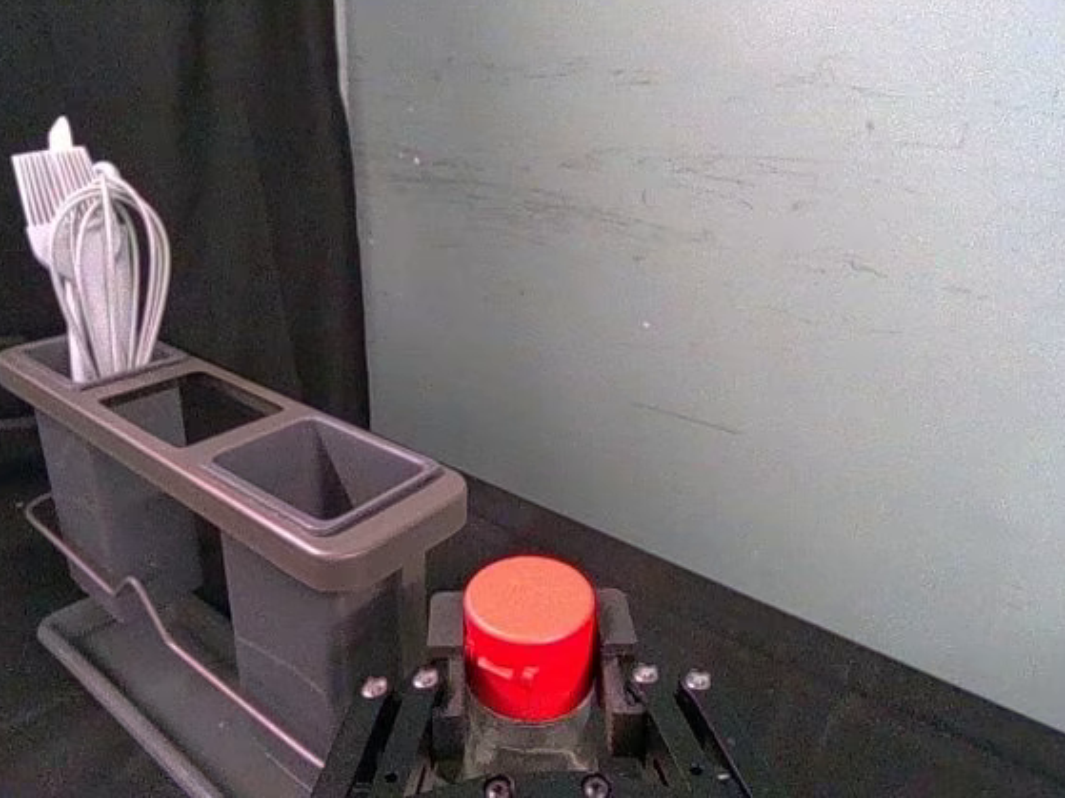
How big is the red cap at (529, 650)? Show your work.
Physical size ≈ 2.9 cm
Edge pixels: (529, 557), (529, 720)
Apparent size = 720 - 557 = 163 px
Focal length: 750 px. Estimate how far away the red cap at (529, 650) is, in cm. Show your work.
Distance from the camera = focal length × physical size / apparent size = 750 × 2.9 / 163 = 13.3 cm
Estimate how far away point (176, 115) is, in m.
0.882
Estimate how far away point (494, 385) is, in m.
0.934
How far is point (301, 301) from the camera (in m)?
1.016
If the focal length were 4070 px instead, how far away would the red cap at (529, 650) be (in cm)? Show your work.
Distance from the camera = focal length × physical size / apparent size = 4070 × 2.9 / 163 = 72.4 cm
